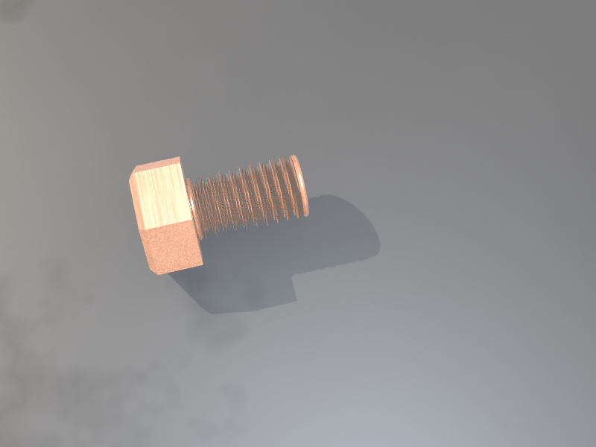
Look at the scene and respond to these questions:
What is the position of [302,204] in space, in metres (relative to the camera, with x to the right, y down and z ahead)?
(0.001, -0.006, 0.329)

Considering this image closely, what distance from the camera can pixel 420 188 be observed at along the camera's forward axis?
0.349 metres

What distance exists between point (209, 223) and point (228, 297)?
25 mm

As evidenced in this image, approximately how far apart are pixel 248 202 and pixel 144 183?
0.032 m

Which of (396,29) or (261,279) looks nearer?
(261,279)

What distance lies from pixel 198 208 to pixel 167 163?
16mm

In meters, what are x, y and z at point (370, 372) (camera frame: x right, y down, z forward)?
(0.022, 0.045, 0.329)

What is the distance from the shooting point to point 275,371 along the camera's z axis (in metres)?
0.329

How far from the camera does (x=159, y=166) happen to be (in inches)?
12.61

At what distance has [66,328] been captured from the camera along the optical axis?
334 mm

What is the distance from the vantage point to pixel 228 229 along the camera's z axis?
332 mm

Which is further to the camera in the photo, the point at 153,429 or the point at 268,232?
the point at 268,232

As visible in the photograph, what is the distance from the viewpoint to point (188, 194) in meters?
0.322

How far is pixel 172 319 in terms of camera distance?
0.335m

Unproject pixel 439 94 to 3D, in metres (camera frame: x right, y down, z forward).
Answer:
(0.047, -0.043, 0.360)

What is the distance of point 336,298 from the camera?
0.337 metres

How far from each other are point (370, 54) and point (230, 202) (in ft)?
0.259

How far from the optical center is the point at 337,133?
0.355m

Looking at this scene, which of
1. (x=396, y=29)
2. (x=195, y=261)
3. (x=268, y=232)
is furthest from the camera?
(x=396, y=29)

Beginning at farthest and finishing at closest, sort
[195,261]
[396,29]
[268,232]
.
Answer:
[396,29], [268,232], [195,261]

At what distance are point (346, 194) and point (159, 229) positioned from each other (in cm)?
6.7
